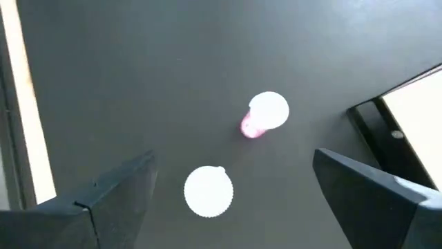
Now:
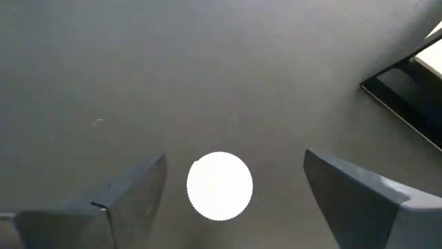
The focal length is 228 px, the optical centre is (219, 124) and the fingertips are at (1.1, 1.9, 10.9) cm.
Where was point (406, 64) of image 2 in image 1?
[377, 101]
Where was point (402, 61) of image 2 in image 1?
[376, 97]
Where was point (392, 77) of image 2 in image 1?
[367, 109]
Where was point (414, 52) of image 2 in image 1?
[384, 92]
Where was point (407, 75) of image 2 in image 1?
[377, 109]
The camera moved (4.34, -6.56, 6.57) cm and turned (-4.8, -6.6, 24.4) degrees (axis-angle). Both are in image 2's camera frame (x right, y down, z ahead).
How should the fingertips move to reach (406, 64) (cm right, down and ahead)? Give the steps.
Same point in image 1: (377, 101)
Lens distortion: small
Without the rotation = (377, 101) rotated by (4.8, 6.6, -24.4) degrees = (392, 2)
Shift in y = 2 - 64 = -62 px
Pixels from centre = 2 - 124 = -122 px
Depth = (focal length × move down - pixels from centre × move ahead) / shift = (228 × (-6.56) - (-122) × 6.57) / (-62) = (-1495.68 - (-801.54)) / (-62) = -694.14 / (-62) = 11.2 cm
Right of the camera = (x - centre x) × depth / focal length = (406 - 219) × 11.2 / 228 = 9.2 cm
Down from the camera = (y - centre y) × depth / focal length = (64 - 124) × 11.2 / 228 = -2.9 cm
Offset = (right, down, depth) - fingertips = (9.2, -2.9, 11.2) - (1.1, 1.9, 10.9) = (8.1, -4.8, 0.3) cm
Between the fingers? no
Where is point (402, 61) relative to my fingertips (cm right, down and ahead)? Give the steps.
Same point in image 1: (376, 97)
Lens distortion: small
Without the rotation = (376, 97) rotated by (4.8, 6.6, -24.4) degrees = (389, -2)
Shift in y = -2 - 61 = -63 px
Pixels from centre = -2 - 124 = -126 px
Depth = (focal length × move down - pixels from centre × move ahead) / shift = (228 × (-6.56) - (-126) × 6.57) / (-63) = (-1495.68 - (-827.82)) / (-63) = -667.86 / (-63) = 10.6 cm
Right of the camera = (x - centre x) × depth / focal length = (402 - 219) × 10.6 / 228 = 8.5 cm
Down from the camera = (y - centre y) × depth / focal length = (61 - 124) × 10.6 / 228 = -2.9 cm
Offset = (right, down, depth) - fingertips = (8.5, -2.9, 10.6) - (1.1, 1.9, 10.9) = (7.4, -4.8, -0.3) cm
Between the fingers? no
